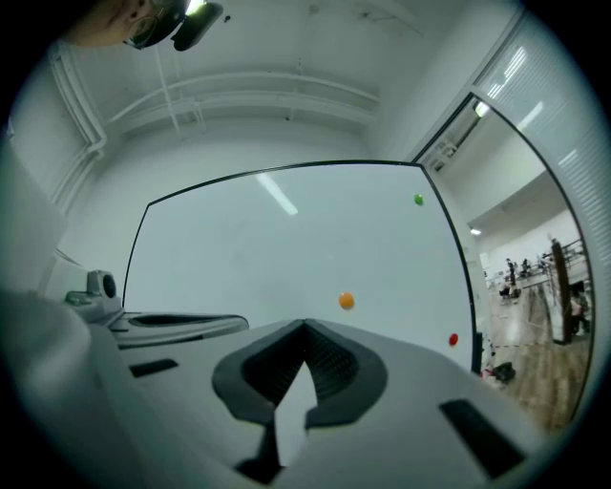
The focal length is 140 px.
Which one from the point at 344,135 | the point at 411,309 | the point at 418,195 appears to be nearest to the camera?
the point at 411,309

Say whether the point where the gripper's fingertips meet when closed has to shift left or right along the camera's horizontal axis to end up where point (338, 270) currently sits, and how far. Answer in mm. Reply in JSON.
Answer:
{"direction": "right", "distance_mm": 78}

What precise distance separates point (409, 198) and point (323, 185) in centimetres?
26.1

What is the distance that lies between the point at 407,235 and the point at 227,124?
224.1 cm

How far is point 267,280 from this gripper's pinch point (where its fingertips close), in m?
0.22

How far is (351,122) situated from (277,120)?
1061 mm

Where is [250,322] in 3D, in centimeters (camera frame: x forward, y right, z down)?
(27.6, -11.9, 16.8)

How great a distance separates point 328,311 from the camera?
0.28m

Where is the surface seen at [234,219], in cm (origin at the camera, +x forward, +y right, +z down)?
(37.8, -20.1, -7.0)

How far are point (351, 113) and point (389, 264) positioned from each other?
7.027ft

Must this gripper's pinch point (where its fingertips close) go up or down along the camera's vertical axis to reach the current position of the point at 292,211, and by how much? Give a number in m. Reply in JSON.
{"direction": "up", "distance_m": 0.139}

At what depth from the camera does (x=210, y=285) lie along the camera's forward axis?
1.028 feet

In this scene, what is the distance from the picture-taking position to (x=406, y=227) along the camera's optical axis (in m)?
0.33

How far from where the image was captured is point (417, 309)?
0.26 metres

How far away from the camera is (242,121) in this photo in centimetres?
145.4

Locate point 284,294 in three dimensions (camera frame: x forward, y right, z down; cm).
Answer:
(29.4, -4.4, 10.7)

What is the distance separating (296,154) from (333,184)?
1.26m

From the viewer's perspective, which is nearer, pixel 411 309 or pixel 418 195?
pixel 411 309

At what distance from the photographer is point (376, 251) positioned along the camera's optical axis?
315 mm

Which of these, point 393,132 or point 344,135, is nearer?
point 393,132

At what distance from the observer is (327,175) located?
0.41 m

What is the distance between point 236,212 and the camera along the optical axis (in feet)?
1.27

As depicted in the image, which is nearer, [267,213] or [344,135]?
[267,213]

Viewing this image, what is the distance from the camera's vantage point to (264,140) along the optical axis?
4.513 ft

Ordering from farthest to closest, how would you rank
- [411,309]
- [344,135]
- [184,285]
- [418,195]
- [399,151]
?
[344,135], [399,151], [418,195], [184,285], [411,309]

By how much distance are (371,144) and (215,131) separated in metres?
2.01

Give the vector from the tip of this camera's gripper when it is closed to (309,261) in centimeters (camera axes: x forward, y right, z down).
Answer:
(21.1, 1.6, -1.5)
